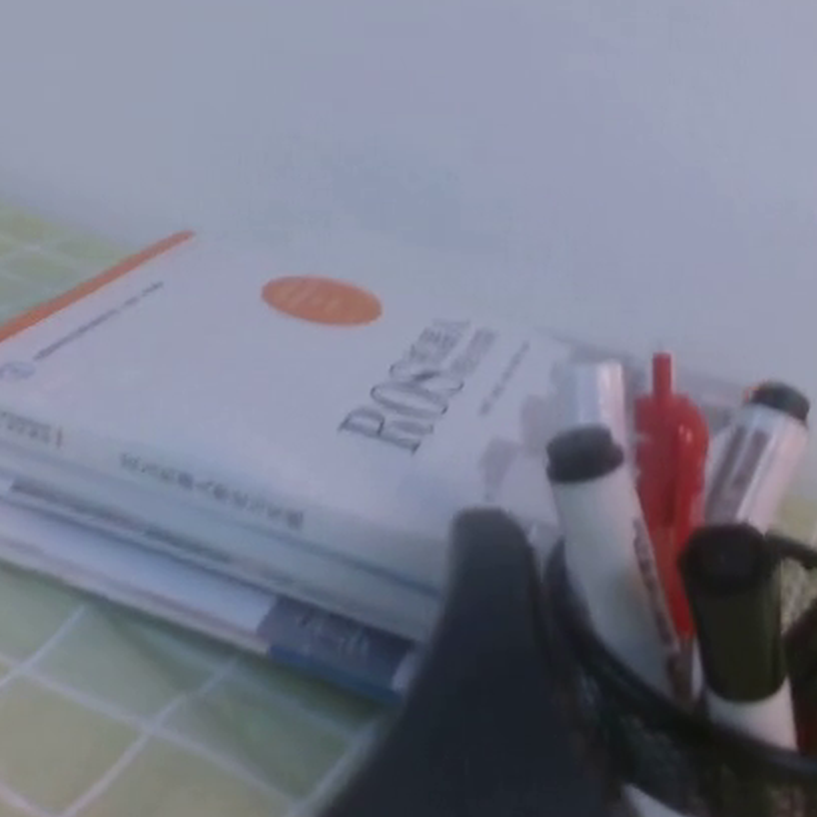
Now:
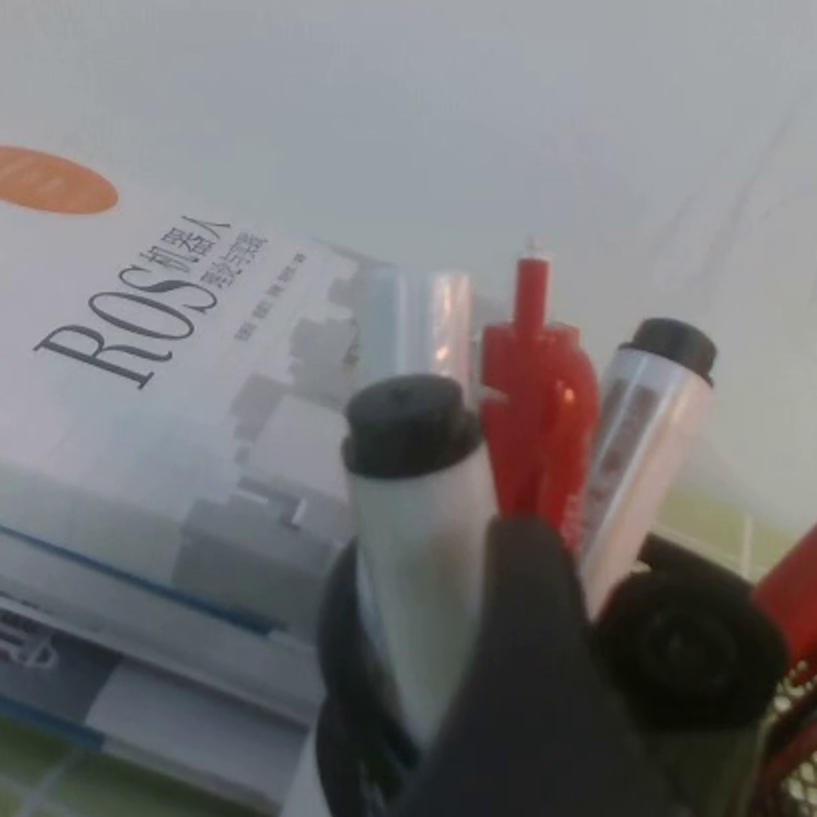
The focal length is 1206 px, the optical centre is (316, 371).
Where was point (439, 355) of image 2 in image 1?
[604, 415]
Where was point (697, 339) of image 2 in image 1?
[794, 396]
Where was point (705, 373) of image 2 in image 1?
[803, 418]
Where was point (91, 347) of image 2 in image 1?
[375, 425]
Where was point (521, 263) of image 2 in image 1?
[654, 356]
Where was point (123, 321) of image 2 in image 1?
[396, 404]
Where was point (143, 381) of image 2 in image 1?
[414, 448]
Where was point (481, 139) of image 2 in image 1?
[675, 236]
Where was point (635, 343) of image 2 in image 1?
[754, 400]
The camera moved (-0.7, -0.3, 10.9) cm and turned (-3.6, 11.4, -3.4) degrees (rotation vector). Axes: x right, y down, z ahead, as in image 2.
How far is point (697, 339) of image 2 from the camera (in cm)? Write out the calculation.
Same point in image 1: (794, 396)
Lens distortion: small
Corrected for the turn = (794, 396) rotated by (3.6, -11.4, 3.4) degrees = (534, 341)
Parallax in x = 534 − 697 = -163 px
Pixels from centre = 534 − 316 = 218 px
Depth = (focal length × move right − pixels from centre × move ahead) ÷ parallax = (1206 × (-0.7) − 218 × 10.9) ÷ (-163) = (-844.2 − 2376.2) ÷ (-163) = -3220.4 ÷ (-163) = 19.8 cm
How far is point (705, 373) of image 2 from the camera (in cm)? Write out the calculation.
Same point in image 1: (803, 418)
Lens distortion: small
Corrected for the turn = (803, 418) rotated by (3.6, -11.4, 3.4) degrees = (540, 362)
Parallax in x = 540 − 705 = -165 px
Pixels from centre = 540 − 316 = 224 px
Depth = (focal length × move right − pixels from centre × move ahead) ÷ parallax = (1206 × (-0.7) − 224 × 10.9) ÷ (-165) = (-844.2 − 2441.6) ÷ (-165) = -3285.8 ÷ (-165) = 19.9 cm
